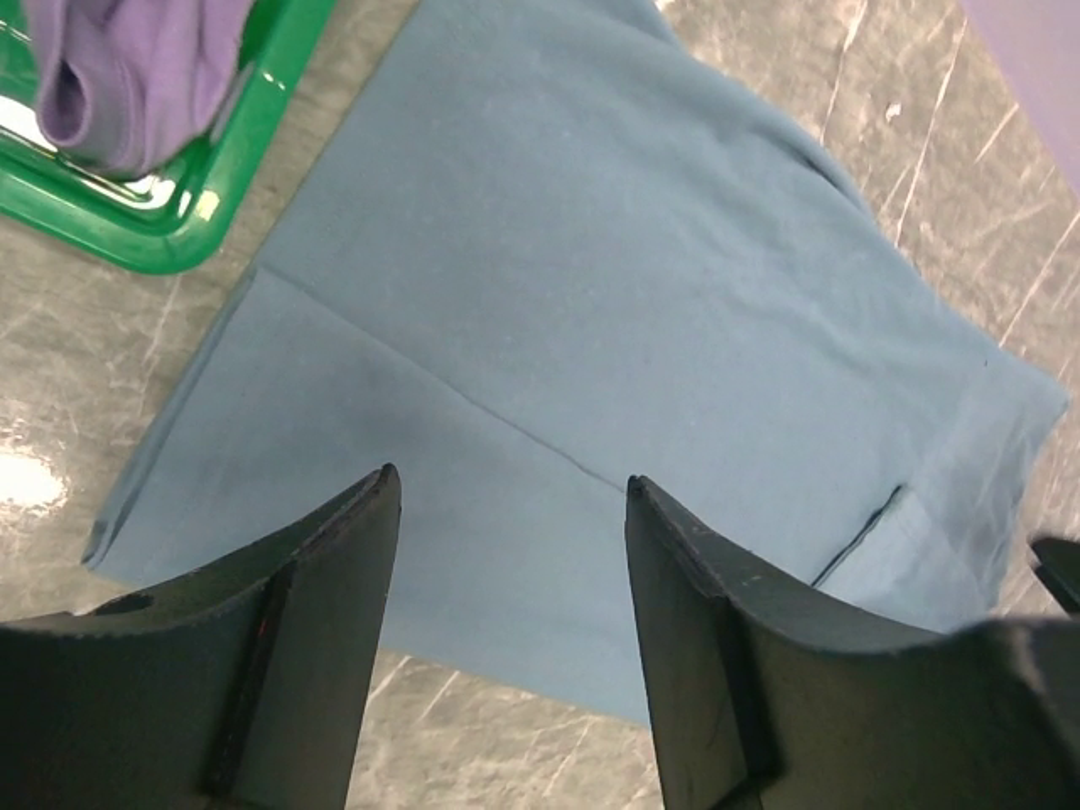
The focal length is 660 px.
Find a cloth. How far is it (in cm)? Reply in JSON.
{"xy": [564, 269], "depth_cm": 31.1}
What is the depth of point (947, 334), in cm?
49.0
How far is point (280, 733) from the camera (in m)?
0.08
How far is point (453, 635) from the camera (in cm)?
32.0
